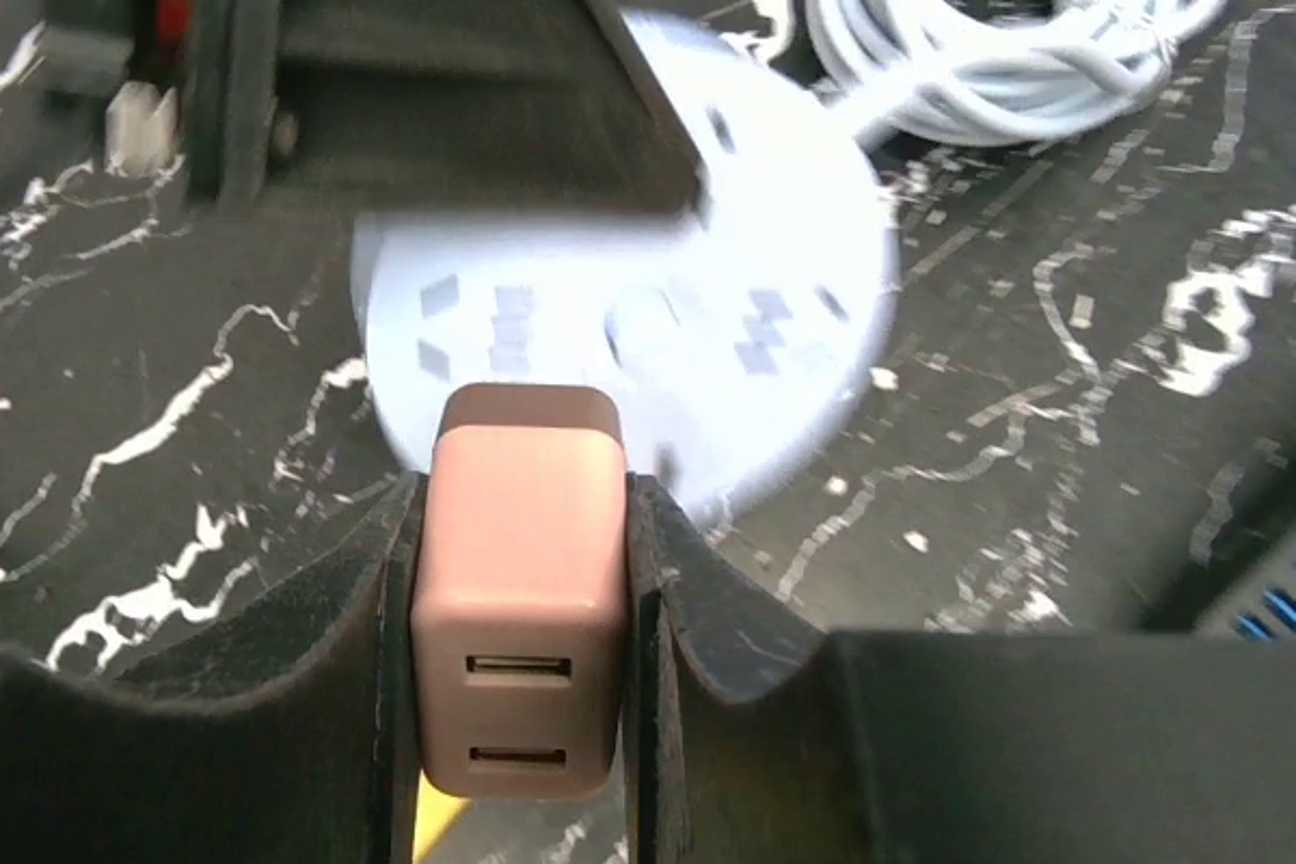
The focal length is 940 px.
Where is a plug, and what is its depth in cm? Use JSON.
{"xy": [523, 579], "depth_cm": 11.0}
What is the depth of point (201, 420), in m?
0.29
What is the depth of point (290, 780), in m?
0.06
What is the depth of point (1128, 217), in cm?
29.2
